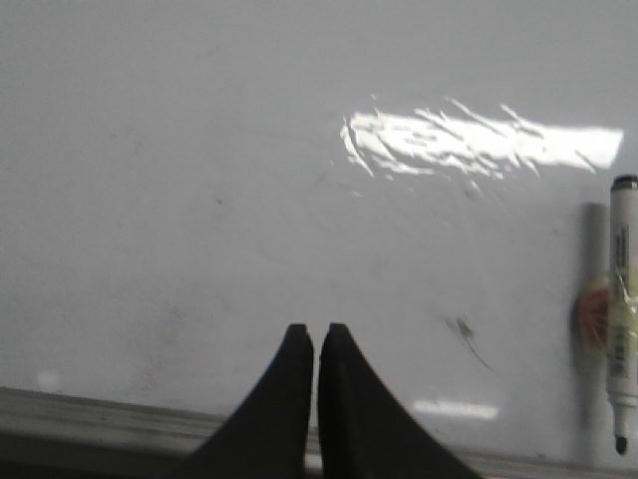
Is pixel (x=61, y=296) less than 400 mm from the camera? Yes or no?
yes
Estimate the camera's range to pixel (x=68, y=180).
258 mm
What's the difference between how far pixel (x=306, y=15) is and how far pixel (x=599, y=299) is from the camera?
40 mm
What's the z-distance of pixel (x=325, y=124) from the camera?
275 mm
